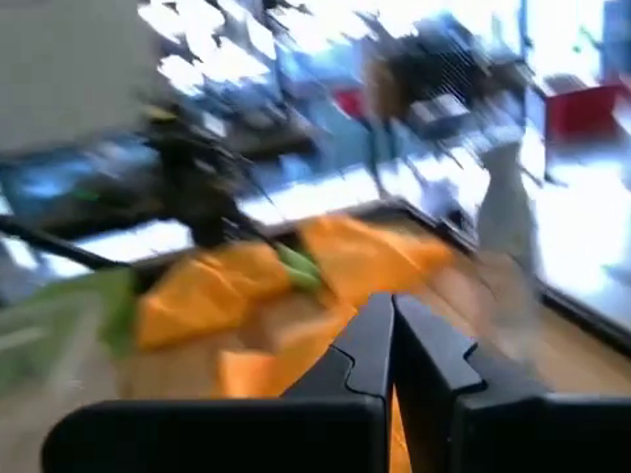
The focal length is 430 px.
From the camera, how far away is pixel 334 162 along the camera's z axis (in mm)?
3378

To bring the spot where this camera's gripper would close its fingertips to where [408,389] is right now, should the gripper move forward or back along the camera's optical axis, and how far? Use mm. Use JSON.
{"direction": "back", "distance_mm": 23}

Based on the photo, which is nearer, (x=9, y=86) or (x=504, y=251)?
(x=504, y=251)

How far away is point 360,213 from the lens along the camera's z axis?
870mm

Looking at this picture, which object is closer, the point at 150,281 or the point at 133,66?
the point at 150,281

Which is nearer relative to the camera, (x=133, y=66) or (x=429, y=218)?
(x=429, y=218)

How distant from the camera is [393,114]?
250.0 cm

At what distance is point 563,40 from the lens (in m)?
3.11

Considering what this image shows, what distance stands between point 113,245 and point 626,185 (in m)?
3.32

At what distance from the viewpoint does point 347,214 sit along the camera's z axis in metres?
0.88

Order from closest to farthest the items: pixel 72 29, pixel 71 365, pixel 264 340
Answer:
pixel 71 365, pixel 264 340, pixel 72 29

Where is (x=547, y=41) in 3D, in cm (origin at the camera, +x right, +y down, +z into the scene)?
(177.3, -149.5, 309.8)

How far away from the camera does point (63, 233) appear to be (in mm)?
1049

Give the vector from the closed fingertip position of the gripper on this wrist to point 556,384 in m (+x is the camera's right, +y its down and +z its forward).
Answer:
(0.213, 0.125, 0.285)

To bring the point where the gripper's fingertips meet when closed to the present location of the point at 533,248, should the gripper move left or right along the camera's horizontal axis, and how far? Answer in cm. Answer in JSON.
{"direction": "right", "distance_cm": 16.8}

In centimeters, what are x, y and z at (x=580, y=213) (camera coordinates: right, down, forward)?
(175.1, -15.3, 266.3)

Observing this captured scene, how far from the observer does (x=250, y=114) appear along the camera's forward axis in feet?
4.38

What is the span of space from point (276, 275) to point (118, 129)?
3.10 metres

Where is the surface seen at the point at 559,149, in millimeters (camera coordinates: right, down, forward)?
(2033, -730, 3377)

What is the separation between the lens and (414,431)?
0.261 ft

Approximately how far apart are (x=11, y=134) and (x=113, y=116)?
673mm

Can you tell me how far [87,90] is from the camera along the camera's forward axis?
124.30 inches

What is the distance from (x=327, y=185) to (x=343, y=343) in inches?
132.77

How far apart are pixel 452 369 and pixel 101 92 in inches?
142.75

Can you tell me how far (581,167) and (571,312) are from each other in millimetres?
3482

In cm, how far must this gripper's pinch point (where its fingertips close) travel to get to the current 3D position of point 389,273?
50.7

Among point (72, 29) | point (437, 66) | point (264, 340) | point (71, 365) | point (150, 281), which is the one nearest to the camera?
point (71, 365)
